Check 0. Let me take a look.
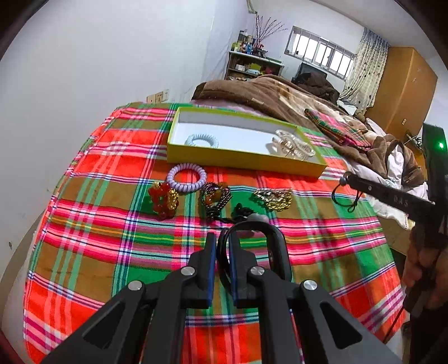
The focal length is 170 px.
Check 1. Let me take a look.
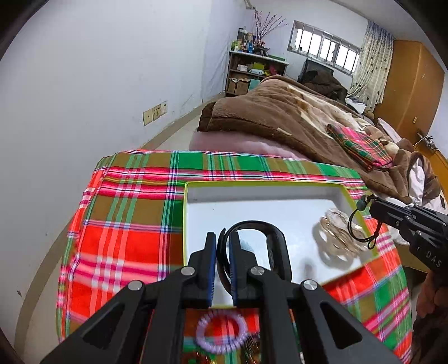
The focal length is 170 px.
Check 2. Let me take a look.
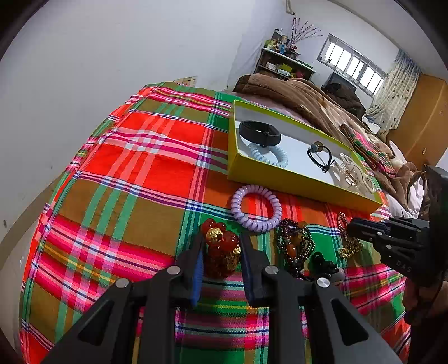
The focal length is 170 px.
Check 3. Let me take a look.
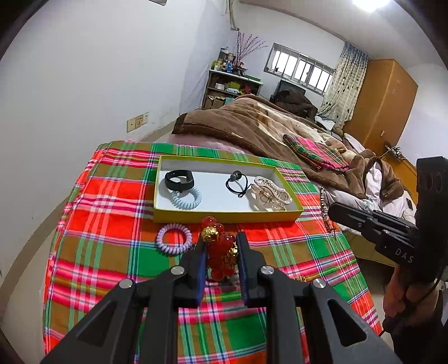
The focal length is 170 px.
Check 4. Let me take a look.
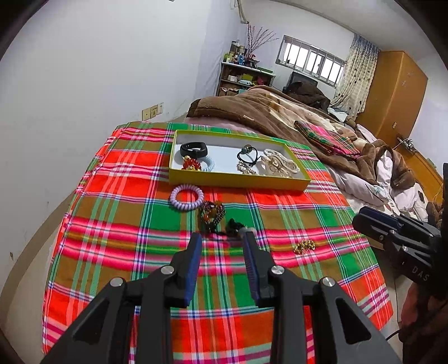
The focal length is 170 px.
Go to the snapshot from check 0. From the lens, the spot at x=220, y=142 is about 0.302 m away.
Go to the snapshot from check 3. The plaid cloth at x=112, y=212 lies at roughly 0.237 m from the camera.
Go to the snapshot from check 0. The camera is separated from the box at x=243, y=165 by 0.255 m.
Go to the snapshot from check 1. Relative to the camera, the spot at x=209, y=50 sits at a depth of 1.203 m.
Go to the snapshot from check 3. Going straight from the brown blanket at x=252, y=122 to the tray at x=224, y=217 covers 0.585 m.
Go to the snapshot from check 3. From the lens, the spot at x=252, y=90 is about 2.065 m away.
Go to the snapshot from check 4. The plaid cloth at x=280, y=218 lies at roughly 0.272 m from the camera.
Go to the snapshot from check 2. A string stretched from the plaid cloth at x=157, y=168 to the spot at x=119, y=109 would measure 0.148 m.
